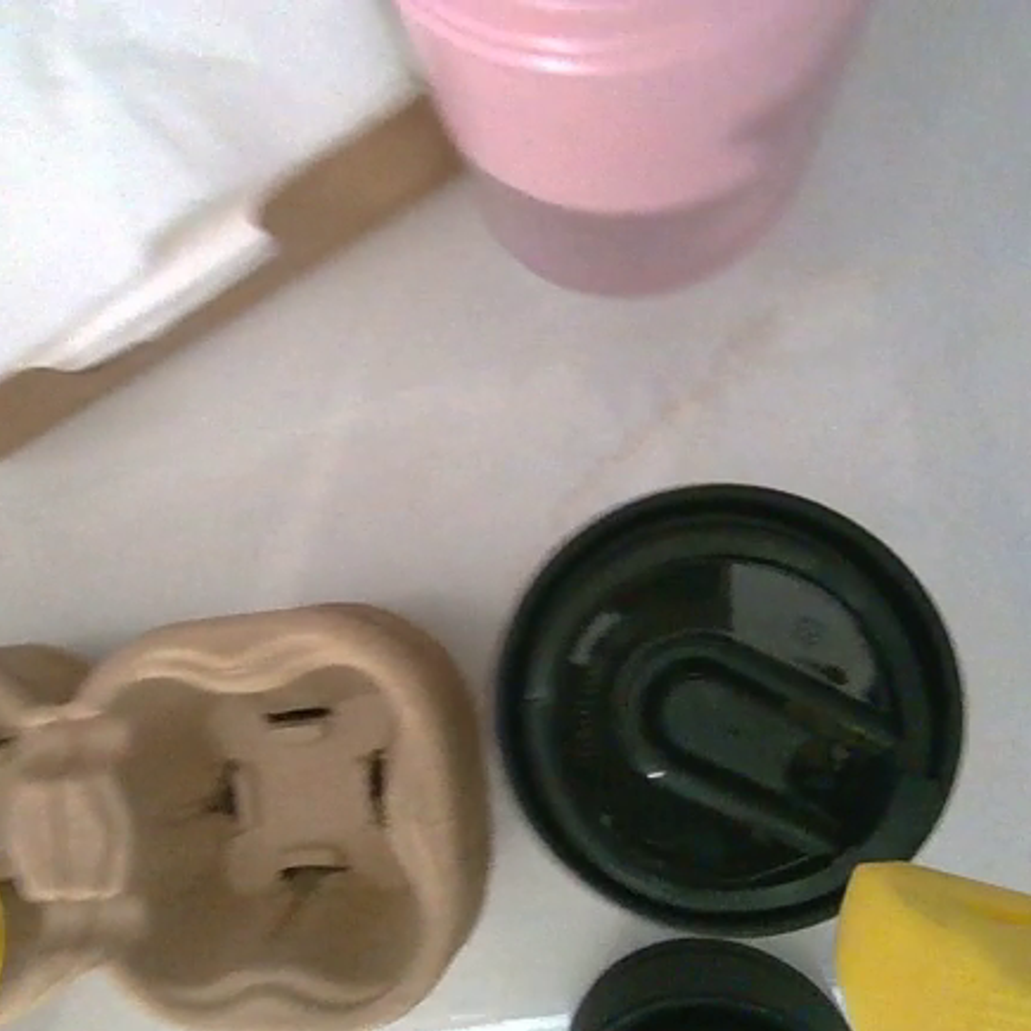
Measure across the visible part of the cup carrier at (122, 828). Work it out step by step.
Physical size ≈ 9.0 cm
Edges: (102, 659), (143, 1003)
Size in pixels = sqrt((143 - 102)^2 + (1003 - 659)^2) = 346 px
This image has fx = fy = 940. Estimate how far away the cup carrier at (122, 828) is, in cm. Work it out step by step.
Depth = focal length * physical size / size in pixels = 940 * 9.0 / 346 = 24.5 cm
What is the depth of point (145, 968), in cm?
24.4
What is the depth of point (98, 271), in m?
0.292
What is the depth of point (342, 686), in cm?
25.7
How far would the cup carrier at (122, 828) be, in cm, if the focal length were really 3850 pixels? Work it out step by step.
Depth = focal length * physical size / size in pixels = 3850 * 9.0 / 346 = 100.1 cm
